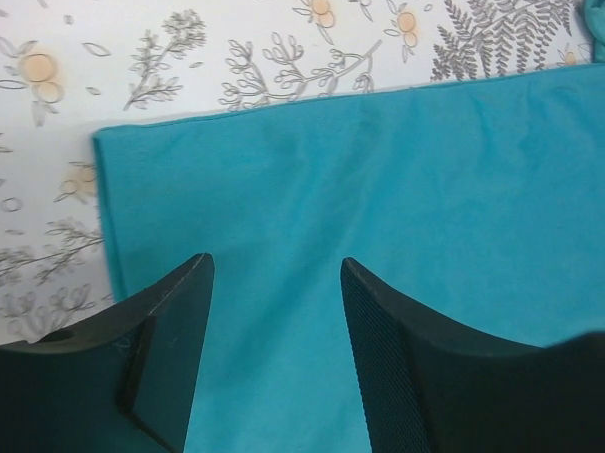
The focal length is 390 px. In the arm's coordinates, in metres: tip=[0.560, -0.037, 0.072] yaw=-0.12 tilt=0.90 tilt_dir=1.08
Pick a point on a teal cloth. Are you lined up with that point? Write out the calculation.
Teal cloth: at (461, 188)
Where the gripper would land if it went straight down: (232, 246)
Gap right in the picture ≈ 0.154 m
Gap up in the picture ≈ 0.031 m
Picture right, in the arm's axes = (cos(yaw), sin(yaw)) = (cos(-0.12), sin(-0.12)) = (0.993, -0.120)
Picture up, in the arm's axes = (-sin(yaw), cos(yaw)) = (0.120, 0.993)
Move = gap right · picture right + gap up · picture up = 0.154 · (0.993, -0.120) + 0.031 · (0.120, 0.993) = (0.157, 0.012) m
Target = tip + move = (0.560, -0.037) + (0.157, 0.012) = (0.717, -0.025) m
Length of the move = √(0.157² + 0.012²) = 0.157 m
Lined up (within 0.02 m)? 0.157 ≥ 0.02, so no
